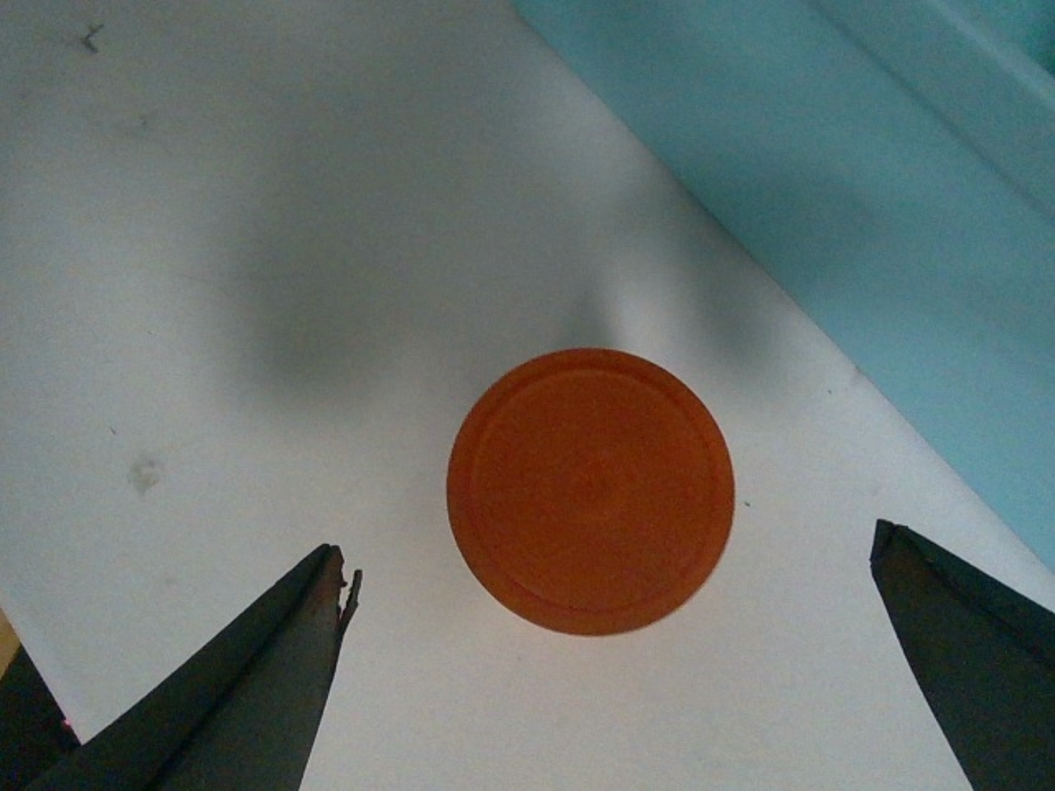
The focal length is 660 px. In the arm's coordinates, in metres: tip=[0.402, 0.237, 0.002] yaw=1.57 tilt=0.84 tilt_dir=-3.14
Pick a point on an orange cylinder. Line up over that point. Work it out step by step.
Orange cylinder: at (592, 488)
Where the gripper would land: (579, 551)
Offset right in the image ≈ 0.002 m
Offset up in the image ≈ 0.010 m
Image right, in the arm's axes = (cos(yaw), sin(yaw)) = (cos(1.57), sin(1.57)) = (0.001, 1.000)
Image up, in the arm's axes = (-sin(yaw), cos(yaw)) = (-1.000, 0.001)
Move = offset right * image right + offset up * image up = 0.002 * (0.001, 1.000) + 0.010 * (-1.000, 0.001) = (-0.010, 0.002) m
Goal = tip + move = (0.402, 0.237) + (-0.010, 0.002) = (0.392, 0.239) m
Length of the move = sqrt((-0.010)^2 + 0.002^2) = 0.010 m
Lined up before the move (within 0.02 m)? 0.010 < 0.02, so yes
